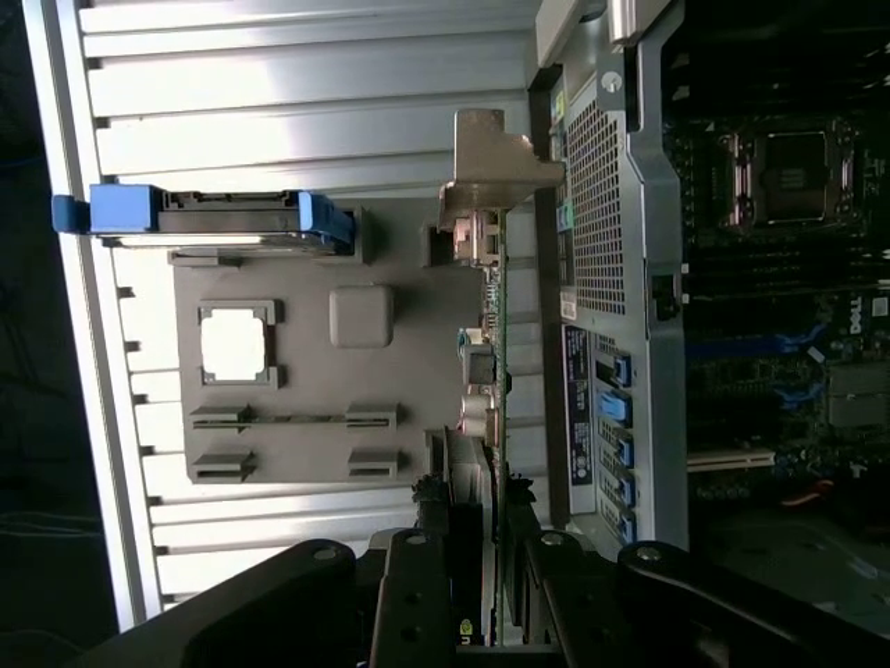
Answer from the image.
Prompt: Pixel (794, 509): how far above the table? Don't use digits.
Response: Four centimetres.

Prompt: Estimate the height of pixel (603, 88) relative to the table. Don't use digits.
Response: Fifteen centimetres.

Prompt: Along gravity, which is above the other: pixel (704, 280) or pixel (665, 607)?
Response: Pixel (665, 607).

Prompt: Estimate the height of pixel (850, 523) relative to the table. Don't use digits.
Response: Seven centimetres.

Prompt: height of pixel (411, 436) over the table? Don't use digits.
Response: Zero centimetres.

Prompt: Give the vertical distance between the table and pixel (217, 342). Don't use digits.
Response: Two centimetres.

